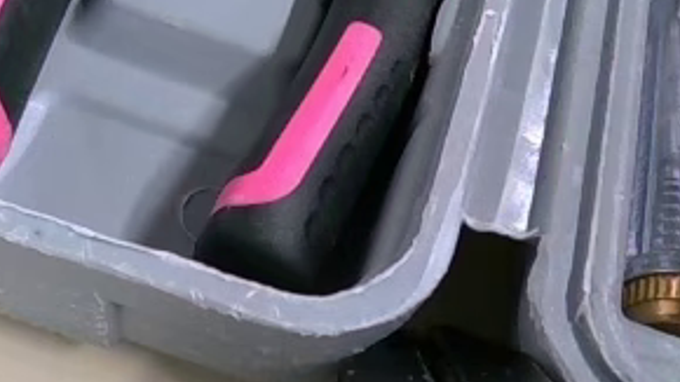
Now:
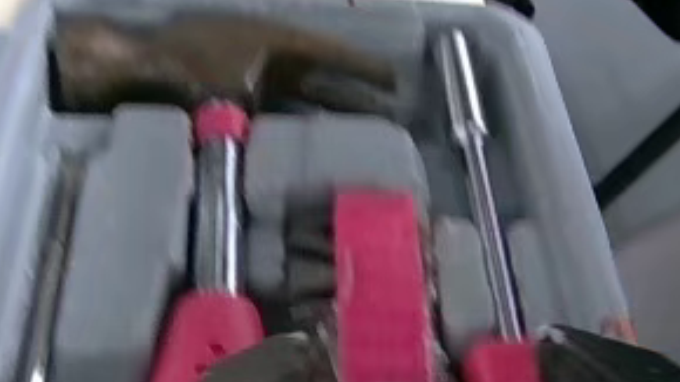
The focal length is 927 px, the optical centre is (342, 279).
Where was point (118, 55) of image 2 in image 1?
out of view
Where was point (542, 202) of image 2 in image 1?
out of view
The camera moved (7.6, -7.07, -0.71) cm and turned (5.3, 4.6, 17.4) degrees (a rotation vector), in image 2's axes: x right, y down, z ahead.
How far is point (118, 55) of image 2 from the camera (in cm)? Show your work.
Match in image 1: out of view, so can't triangulate
Depth by eye ≈ 19.6 cm
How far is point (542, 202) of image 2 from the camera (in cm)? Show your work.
Match in image 1: out of view, so can't triangulate
Depth by eye ≈ 18.1 cm
